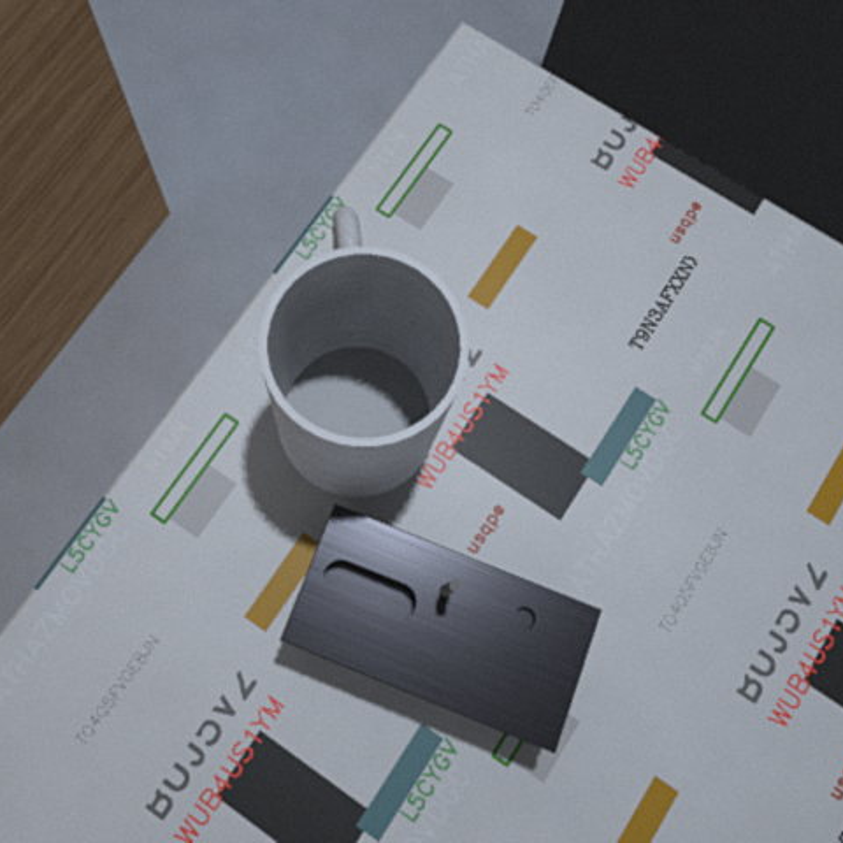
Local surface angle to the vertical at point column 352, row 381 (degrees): 90°
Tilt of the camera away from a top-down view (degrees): 15°
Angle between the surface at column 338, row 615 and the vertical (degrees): 90°
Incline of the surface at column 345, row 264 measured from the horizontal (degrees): 89°
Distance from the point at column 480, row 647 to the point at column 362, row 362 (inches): 6 inches
